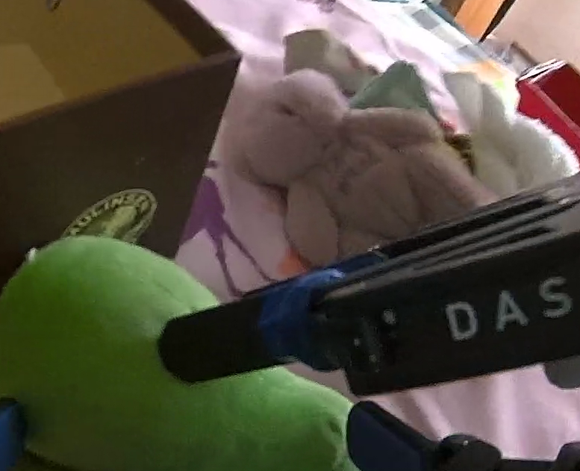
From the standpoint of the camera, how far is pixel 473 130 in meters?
0.320

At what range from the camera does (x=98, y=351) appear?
0.456ft

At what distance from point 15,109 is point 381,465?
266mm

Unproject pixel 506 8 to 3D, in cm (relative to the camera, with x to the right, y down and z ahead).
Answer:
(75.2, -75.8, 166.9)

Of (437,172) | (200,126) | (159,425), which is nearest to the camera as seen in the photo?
(159,425)

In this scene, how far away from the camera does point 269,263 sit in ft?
0.904

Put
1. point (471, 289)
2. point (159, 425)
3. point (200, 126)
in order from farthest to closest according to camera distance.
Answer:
1. point (200, 126)
2. point (159, 425)
3. point (471, 289)

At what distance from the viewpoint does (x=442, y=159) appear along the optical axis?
0.274 metres

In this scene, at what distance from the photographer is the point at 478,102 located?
0.309 m

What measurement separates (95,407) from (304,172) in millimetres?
180

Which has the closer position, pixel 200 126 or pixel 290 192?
pixel 200 126

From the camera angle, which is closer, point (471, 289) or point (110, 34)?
point (471, 289)

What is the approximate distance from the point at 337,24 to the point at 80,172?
0.401 metres

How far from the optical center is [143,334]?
0.474 ft

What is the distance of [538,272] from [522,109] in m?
0.608

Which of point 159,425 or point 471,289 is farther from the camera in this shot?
point 159,425

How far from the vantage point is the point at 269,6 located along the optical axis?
0.477 metres

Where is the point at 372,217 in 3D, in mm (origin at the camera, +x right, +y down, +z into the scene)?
(41, -9, 273)

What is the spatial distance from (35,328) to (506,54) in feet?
7.755

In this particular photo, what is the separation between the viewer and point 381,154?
0.901 feet

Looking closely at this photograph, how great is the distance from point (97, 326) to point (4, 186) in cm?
4.7

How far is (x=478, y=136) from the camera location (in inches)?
12.51

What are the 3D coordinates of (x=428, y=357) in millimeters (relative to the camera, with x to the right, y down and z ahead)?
(23, 19, 87)
